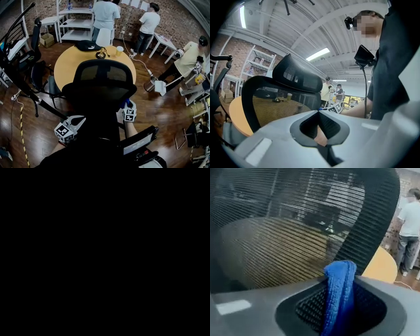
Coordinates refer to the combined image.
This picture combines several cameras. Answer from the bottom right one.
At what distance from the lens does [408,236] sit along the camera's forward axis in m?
1.290

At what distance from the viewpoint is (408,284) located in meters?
1.408

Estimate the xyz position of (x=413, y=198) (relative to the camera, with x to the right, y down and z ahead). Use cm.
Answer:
(164.0, -83.9, 102.6)

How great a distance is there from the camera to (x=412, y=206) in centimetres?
106.7

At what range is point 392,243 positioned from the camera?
2029mm

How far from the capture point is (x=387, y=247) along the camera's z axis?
213.1 cm

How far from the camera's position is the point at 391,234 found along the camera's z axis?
1980mm

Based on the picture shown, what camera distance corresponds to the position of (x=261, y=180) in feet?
0.545

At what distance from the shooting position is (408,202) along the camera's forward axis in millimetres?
1126

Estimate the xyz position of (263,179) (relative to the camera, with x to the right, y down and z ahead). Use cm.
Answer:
(-10.8, -13.0, 16.4)

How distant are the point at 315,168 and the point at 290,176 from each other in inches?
1.81

